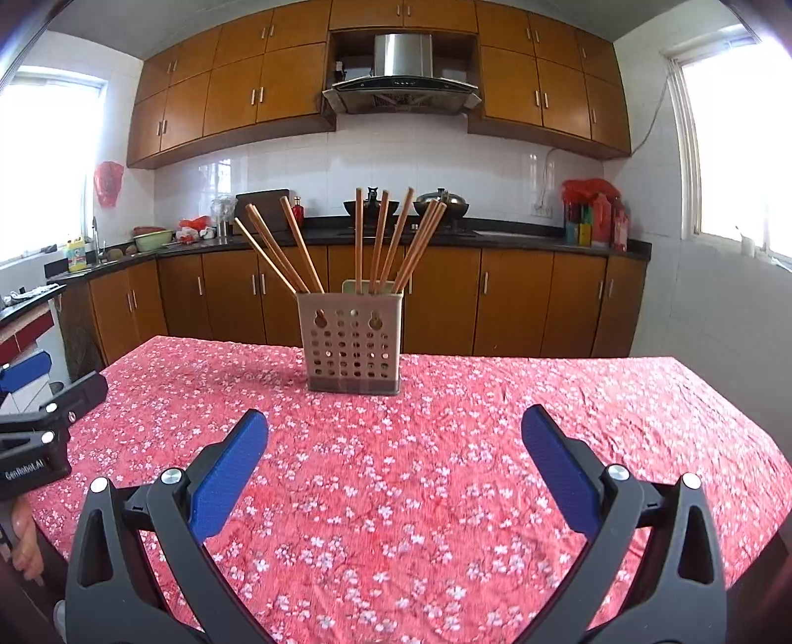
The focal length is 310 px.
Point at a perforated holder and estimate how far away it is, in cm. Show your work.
Pixel: (350, 334)
Opposite edges: (303, 343), (400, 344)
Size in the image = √((400 − 303)² + (344 − 343)²) = 97 px
Real size ≈ 12.6 cm
Depth = focal length × real size / size in the image = 310 × 12.6 / 97 = 40.3 cm
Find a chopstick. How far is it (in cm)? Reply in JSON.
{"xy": [295, 292], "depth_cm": 36.0}
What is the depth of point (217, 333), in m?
1.583
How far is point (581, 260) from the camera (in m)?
1.414
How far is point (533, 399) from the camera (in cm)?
39.3
